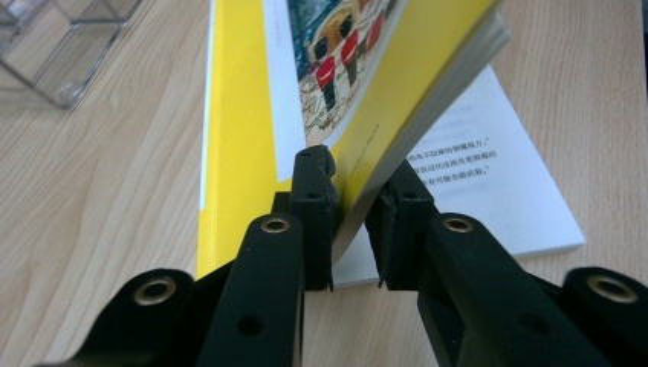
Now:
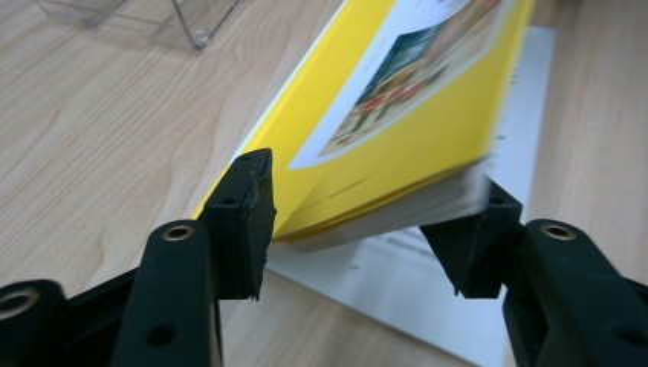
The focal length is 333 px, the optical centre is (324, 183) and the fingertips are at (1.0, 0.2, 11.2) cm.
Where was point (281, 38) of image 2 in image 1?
[162, 76]
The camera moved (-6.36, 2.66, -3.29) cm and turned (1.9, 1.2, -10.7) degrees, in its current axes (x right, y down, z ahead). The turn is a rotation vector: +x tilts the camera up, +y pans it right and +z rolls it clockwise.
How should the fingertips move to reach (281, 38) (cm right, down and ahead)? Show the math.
Match in image 1: (162, 76)
Lens distortion: small
Without the rotation = (162, 76) rotated by (-1.9, -1.2, 10.7) degrees = (177, 58)
Shift in x = 177 − 281 = -104 px
Pixels from centre = 177 − 324 = -147 px
Depth = (focal length × move right − pixels from centre × move ahead) ÷ shift = (333 × (-6.36) − (-147) × (-3.29)) ÷ (-104) = (-2117.88 − 483.63) ÷ (-104) = -2601.51 ÷ (-104) = 25.0 cm
Right of the camera = (x − centre x) × depth ÷ focal length = (281 − 324) × 25.0 ÷ 333 = -3.2 cm
Down from the camera = (y − centre y) × depth ÷ focal length = (38 − 183) × 25.0 ÷ 333 = -10.9 cm
Offset = (right, down, depth) − fingertips = (-3.2, -10.9, 25.0) − (1.0, 0.2, 11.2) = (-4.2, -11.1, 13.8) cm
If I closed now, would that point be between the fingertips? no
